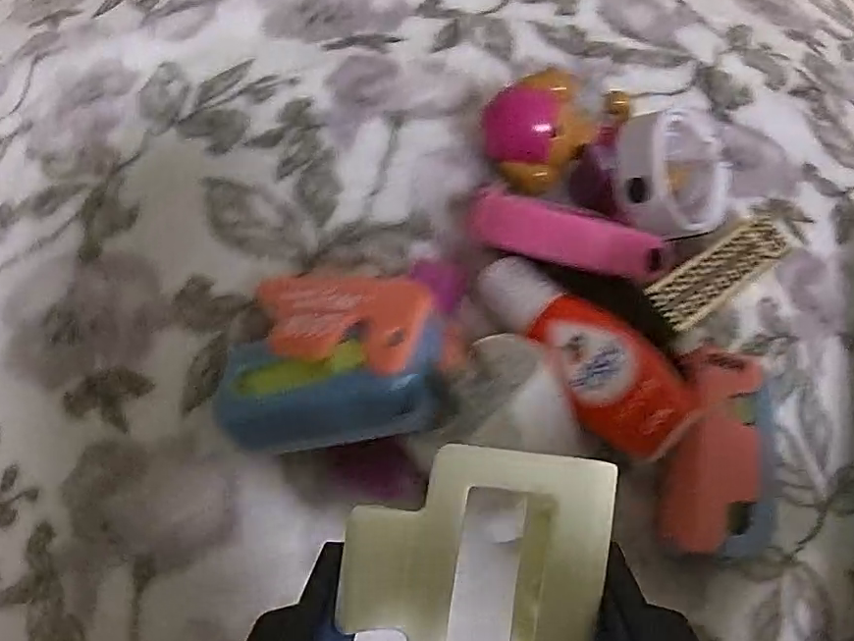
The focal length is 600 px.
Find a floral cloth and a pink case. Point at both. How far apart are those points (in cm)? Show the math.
Floral cloth: pixel (27, 222), depth ≈ 19.8 cm
Pink case: pixel (567, 232), depth ≈ 17.4 cm
Offset in the image plane ≈ 21.8 cm
Depth offset = 19.8 − 17.4 = 2.4 cm
Straight-line distance = √(offset in the image plane² + depth offset²) = √(21.8² + 2.4²) = 21.9 cm
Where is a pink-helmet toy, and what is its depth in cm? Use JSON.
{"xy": [528, 129], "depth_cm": 20.1}
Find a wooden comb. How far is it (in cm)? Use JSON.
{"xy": [720, 266], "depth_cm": 21.1}
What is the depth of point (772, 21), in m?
0.30
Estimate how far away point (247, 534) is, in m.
0.17
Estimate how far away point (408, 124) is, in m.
0.23
